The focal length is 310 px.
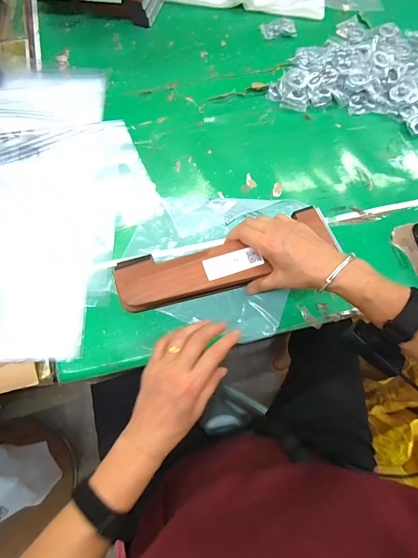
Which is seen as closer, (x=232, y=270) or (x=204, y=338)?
(x=204, y=338)

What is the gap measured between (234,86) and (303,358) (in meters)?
0.506

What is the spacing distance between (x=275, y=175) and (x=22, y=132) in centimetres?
41.6

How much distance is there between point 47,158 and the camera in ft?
1.628

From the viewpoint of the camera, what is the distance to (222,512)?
0.256 metres

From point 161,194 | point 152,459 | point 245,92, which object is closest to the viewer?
point 152,459

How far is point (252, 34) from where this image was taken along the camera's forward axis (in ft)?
1.962

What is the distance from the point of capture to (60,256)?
451mm

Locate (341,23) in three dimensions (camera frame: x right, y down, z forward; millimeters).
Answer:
(263, -506, 608)

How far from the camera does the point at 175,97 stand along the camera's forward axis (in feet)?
1.807

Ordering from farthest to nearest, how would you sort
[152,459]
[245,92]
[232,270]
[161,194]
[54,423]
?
[54,423], [245,92], [161,194], [232,270], [152,459]

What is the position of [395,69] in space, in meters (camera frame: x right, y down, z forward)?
(0.330, -0.371, 0.542)

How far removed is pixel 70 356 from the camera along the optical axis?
420mm

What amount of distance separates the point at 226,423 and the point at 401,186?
1.716ft

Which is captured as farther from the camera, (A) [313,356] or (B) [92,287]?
(A) [313,356]

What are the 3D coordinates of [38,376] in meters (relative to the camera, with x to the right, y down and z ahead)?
(-0.226, 0.129, 0.408)

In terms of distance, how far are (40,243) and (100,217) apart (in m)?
0.094

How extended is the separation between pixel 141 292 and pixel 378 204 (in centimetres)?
41.4

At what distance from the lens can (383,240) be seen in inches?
19.32

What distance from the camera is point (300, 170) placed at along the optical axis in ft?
1.689

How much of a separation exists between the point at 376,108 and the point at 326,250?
0.366m

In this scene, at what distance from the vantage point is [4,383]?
40.4 centimetres

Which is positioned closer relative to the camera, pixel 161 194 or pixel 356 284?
pixel 356 284
